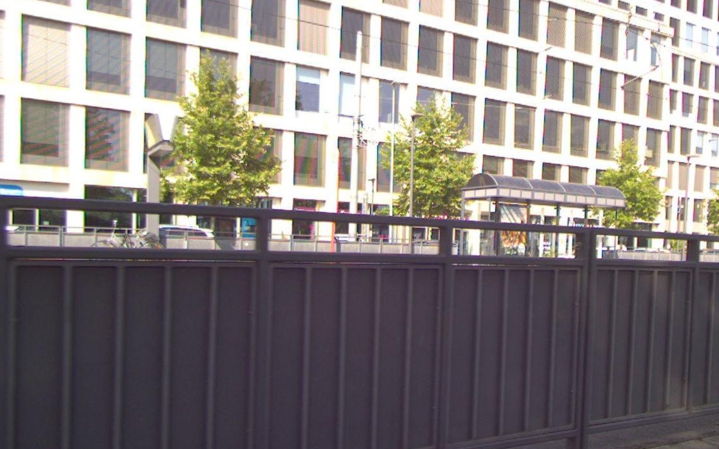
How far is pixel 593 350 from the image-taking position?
2.66m

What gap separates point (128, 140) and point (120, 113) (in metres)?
1.40

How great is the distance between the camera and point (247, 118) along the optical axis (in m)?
29.3

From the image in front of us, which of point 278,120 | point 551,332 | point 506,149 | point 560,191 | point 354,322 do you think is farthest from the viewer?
point 506,149

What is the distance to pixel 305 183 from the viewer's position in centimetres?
3747

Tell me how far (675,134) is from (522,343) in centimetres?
7519

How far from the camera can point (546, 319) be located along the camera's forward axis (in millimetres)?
2562

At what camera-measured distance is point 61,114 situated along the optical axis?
32.1m

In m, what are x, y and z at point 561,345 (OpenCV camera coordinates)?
(0.85, 0.49, 2.59)

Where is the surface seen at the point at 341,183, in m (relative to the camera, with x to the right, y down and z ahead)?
(-0.99, -2.37, 38.69)

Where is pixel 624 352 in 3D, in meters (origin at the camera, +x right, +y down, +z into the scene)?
(1.20, 0.55, 2.76)

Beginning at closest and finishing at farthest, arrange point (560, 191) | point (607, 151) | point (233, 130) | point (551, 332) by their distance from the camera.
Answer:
point (551, 332)
point (560, 191)
point (233, 130)
point (607, 151)

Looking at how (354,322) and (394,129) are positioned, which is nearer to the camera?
(354,322)

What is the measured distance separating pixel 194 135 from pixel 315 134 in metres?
12.2

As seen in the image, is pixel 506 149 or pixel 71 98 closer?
pixel 71 98

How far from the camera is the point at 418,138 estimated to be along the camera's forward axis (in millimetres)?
33032

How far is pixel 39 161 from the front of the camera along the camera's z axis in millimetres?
31406

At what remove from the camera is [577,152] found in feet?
155

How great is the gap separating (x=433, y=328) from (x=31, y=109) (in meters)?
33.7

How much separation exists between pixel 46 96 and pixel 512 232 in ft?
77.2

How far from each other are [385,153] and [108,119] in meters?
16.0

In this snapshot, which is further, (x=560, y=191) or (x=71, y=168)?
(x=71, y=168)

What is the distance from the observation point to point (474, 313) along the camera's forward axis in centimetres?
239
